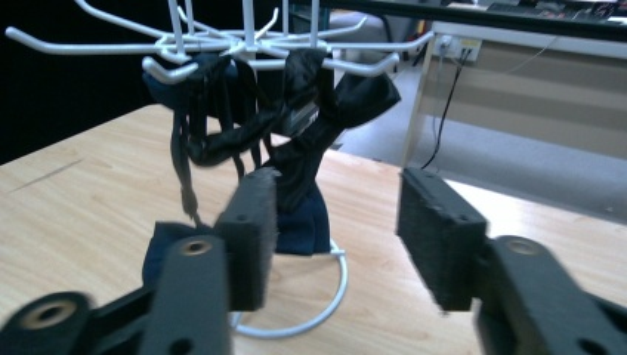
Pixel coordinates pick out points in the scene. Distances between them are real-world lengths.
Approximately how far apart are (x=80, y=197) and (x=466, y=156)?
181.5 centimetres

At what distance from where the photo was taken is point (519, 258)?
0.211 ft

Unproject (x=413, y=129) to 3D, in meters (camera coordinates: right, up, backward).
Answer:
(0.472, 0.224, -1.510)

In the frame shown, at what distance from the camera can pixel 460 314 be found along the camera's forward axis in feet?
0.904

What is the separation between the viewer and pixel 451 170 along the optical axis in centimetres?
166.2

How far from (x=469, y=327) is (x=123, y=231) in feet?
1.129

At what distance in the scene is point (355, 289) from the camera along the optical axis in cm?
29.2

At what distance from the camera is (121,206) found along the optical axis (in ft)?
1.208

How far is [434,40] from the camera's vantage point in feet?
4.092

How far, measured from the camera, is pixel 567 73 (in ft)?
3.738

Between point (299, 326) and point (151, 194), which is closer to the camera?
point (299, 326)

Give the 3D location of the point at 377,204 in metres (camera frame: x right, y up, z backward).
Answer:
(0.079, -0.034, -0.393)

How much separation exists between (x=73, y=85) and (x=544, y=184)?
2055 mm

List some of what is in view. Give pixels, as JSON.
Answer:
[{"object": "ties", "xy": [296, 148]}]

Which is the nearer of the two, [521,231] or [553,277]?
[553,277]

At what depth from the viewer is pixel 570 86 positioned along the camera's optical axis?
1.159 meters

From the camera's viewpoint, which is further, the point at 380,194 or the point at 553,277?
the point at 380,194

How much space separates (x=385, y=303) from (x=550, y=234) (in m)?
0.229
